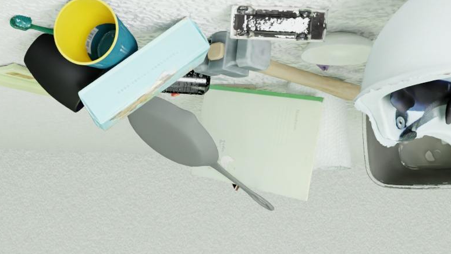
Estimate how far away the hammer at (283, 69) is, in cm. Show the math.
Edges: (209, 49), (358, 92)
Actual size across the line of sight: about 23.8 cm
Apparent size = sqrt((358 - 209)^2 + (92 - 49)^2) = 155 px
Focal length: about 530 px
Depth = focal length * actual size / apparent size = 530 * 23.8 / 155 = 81.4 cm
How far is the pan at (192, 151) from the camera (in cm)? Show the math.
Edges: (139, 137), (270, 203)
Actual size across the line of sight: about 26.3 cm
Apparent size = sqrt((270 - 139)^2 + (203 - 137)^2) = 147 px
Depth = focal length * actual size / apparent size = 530 * 26.3 / 147 = 94.8 cm
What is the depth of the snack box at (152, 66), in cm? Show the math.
Edges: (89, 114), (203, 34)
Actual size across the line of sight: about 18.0 cm
Apparent size = sqrt((203 - 89)^2 + (114 - 34)^2) = 139 px
Depth = focal length * actual size / apparent size = 530 * 18.0 / 139 = 68.6 cm
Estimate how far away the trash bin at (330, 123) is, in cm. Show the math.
Edges: (314, 89), (321, 169)
Actual size across the line of sight: about 15.0 cm
Apparent size = sqrt((321 - 314)^2 + (169 - 89)^2) = 80 px
Depth = focal length * actual size / apparent size = 530 * 15.0 / 80 = 99.4 cm
